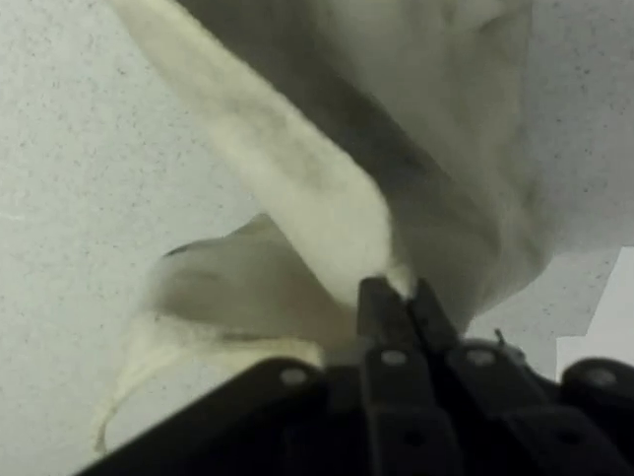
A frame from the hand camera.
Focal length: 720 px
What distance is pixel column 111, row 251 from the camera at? 45.2cm.
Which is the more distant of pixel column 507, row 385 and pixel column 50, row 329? Pixel column 50, row 329.
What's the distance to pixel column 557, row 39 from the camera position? 38.6cm.
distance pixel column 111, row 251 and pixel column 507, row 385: 36.8cm.
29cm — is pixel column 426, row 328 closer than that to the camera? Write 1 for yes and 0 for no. 1
